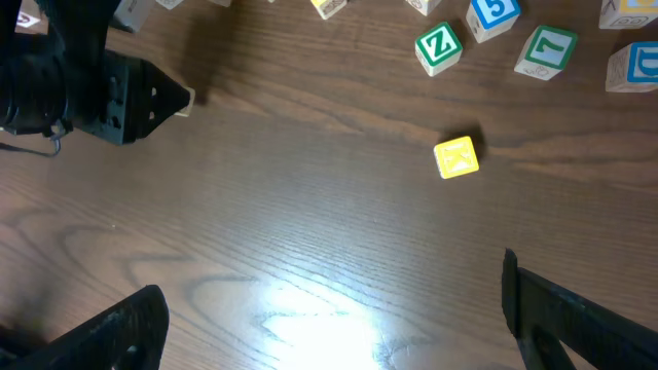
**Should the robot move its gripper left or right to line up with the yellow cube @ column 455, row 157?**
Right

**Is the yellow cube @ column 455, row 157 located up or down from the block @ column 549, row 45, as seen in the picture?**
Down

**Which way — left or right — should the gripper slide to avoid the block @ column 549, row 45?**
Left

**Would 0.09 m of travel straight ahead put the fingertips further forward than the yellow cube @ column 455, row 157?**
Nope

